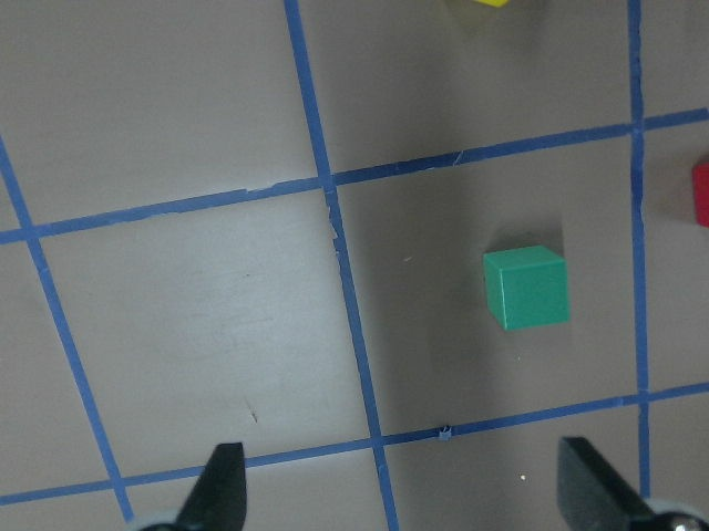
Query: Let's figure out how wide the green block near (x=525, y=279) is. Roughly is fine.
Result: around 6 cm
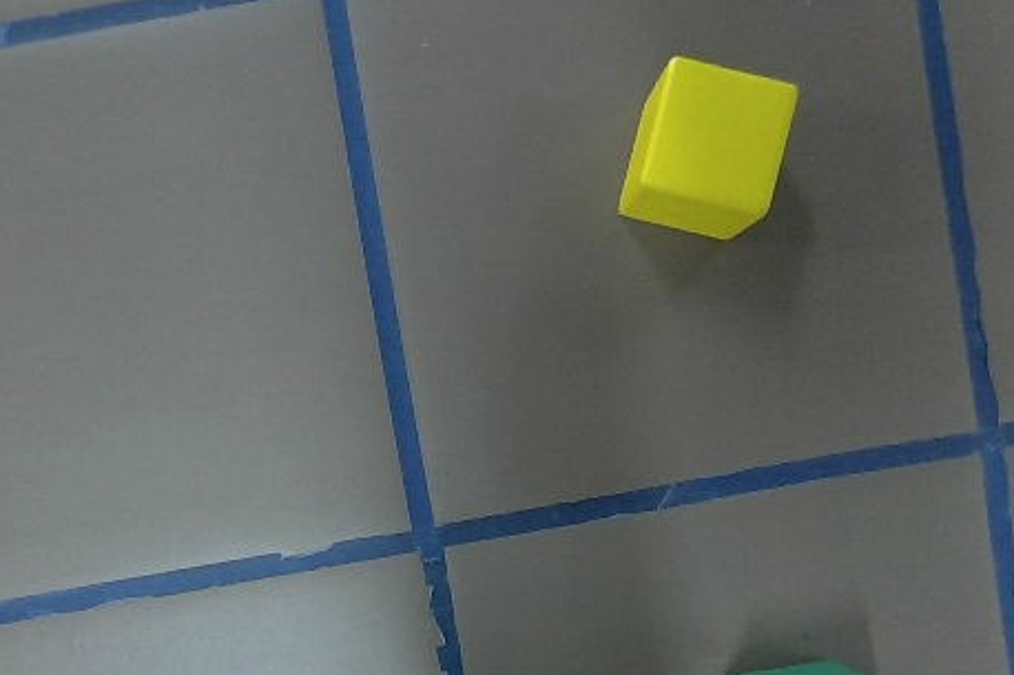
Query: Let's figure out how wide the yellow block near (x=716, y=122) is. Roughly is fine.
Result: around 5 cm
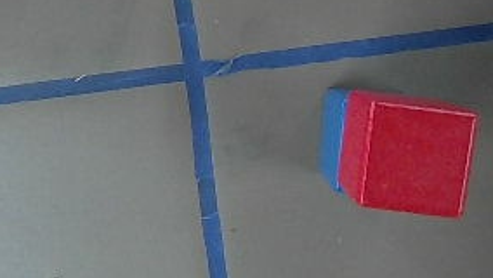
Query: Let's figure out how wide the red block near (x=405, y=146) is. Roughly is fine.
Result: around 6 cm
